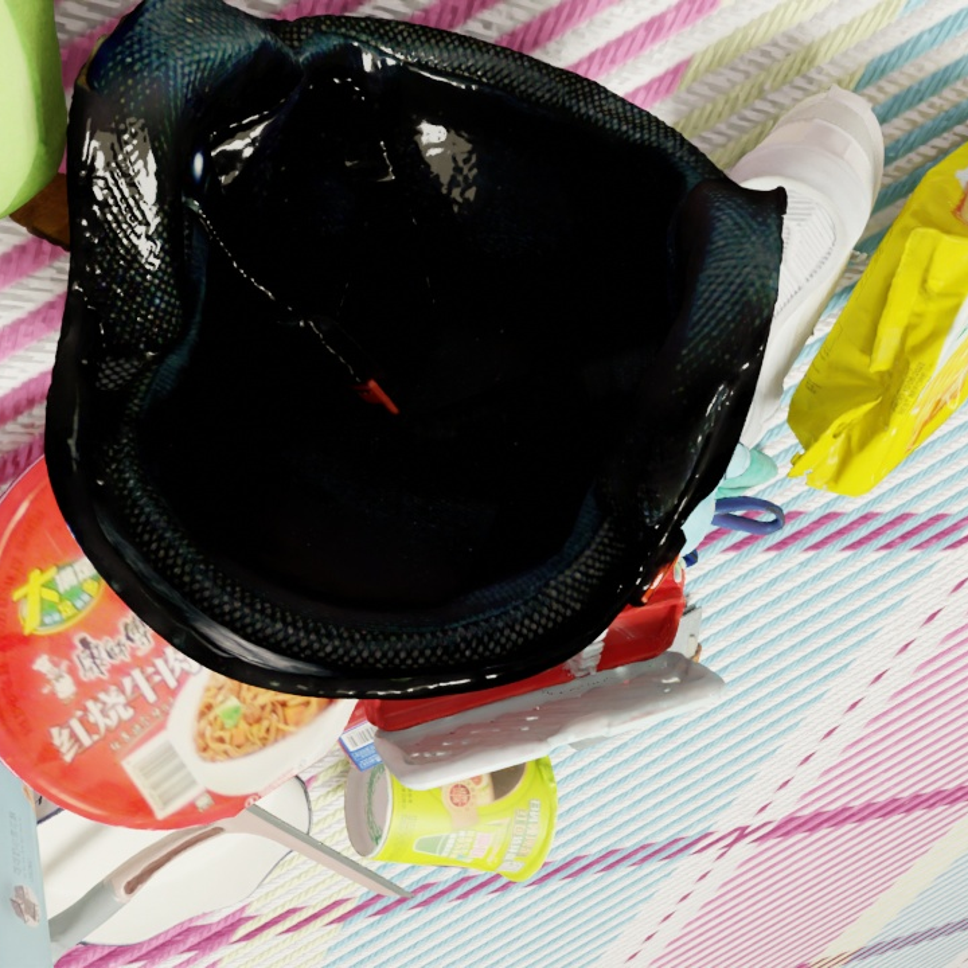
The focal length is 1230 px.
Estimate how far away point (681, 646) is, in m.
0.901
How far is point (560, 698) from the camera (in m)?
0.654
